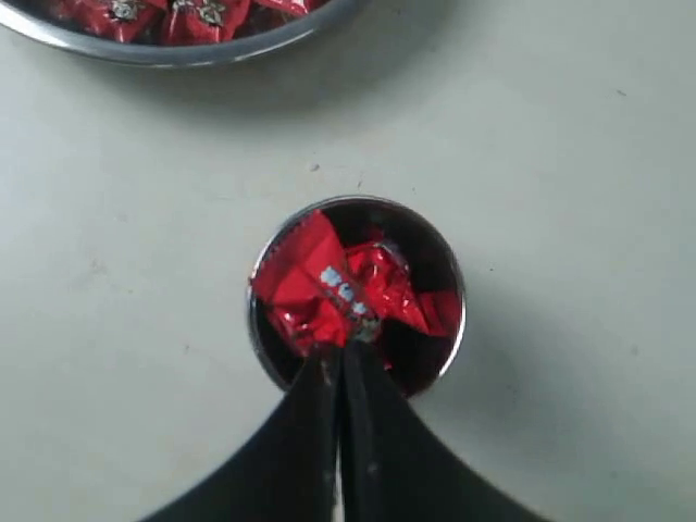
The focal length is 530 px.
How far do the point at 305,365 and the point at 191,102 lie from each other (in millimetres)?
178

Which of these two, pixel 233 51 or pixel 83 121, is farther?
pixel 83 121

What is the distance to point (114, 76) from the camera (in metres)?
0.244

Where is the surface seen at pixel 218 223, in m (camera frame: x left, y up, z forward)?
(0.057, 0.006, 0.239)

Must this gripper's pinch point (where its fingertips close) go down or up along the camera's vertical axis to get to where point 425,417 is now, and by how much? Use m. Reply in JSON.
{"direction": "down", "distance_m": 0.047}

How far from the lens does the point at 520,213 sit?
0.252 m

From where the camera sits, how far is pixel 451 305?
167 mm

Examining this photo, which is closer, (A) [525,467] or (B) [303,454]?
(B) [303,454]

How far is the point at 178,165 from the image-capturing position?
24.1cm

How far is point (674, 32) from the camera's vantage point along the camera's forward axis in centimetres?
27.2

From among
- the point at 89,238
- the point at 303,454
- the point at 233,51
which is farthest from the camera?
the point at 89,238

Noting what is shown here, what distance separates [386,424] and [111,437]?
18.4 cm

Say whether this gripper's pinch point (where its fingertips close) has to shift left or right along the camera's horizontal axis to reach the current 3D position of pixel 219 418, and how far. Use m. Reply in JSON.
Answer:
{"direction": "left", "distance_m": 0.054}

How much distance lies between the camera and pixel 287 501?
62mm

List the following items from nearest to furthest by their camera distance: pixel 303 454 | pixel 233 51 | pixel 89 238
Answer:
pixel 303 454 < pixel 233 51 < pixel 89 238

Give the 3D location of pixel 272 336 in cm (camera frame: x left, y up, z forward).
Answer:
(2.1, -2.9, 15.4)

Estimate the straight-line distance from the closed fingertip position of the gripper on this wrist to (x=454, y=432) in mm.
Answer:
137

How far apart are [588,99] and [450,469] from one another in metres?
0.239

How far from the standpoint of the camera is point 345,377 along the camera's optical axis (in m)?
0.098

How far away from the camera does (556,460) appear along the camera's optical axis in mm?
239

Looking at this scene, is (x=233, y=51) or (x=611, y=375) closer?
(x=233, y=51)

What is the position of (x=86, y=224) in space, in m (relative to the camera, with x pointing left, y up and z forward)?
(0.113, 0.006, 0.234)

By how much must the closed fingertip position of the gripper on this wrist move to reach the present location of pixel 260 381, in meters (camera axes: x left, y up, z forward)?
(0.037, -0.030, 0.112)

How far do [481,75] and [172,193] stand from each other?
155 millimetres

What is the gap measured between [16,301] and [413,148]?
0.607 feet

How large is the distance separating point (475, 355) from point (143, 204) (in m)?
0.162

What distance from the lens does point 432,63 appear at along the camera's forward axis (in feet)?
0.849
